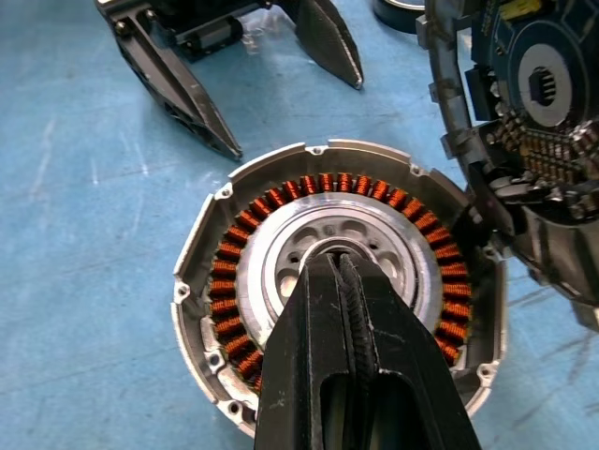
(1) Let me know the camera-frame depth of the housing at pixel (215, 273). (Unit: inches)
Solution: That's 4.6 inches.
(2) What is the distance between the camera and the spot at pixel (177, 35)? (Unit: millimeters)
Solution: Approximately 187 millimeters.
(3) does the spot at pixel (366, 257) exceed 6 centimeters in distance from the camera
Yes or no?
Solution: Yes
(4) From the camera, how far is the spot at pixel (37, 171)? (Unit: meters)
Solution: Close to 0.168 meters.
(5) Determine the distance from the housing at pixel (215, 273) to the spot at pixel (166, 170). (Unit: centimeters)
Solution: I'd say 7.3 centimeters.
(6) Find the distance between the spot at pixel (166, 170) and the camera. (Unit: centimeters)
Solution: I'd say 16.7 centimeters.
